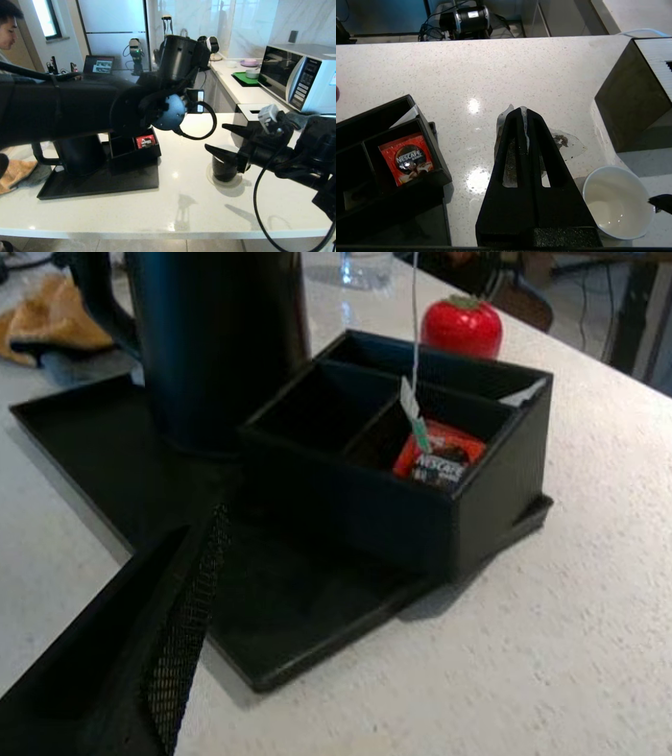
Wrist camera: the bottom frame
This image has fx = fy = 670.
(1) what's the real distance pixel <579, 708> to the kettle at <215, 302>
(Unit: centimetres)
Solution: 34.1cm
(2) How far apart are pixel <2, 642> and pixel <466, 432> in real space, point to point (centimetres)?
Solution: 29.5cm
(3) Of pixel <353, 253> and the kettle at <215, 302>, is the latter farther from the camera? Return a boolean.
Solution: False
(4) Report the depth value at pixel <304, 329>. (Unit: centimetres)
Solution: 51.7cm
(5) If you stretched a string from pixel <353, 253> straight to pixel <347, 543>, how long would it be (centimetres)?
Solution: 49.5cm
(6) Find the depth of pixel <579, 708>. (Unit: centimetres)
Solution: 32.9cm
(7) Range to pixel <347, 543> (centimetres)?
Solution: 42.2cm
